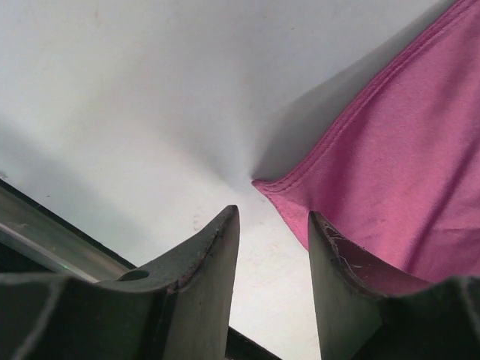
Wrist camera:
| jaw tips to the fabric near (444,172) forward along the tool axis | 27 mm |
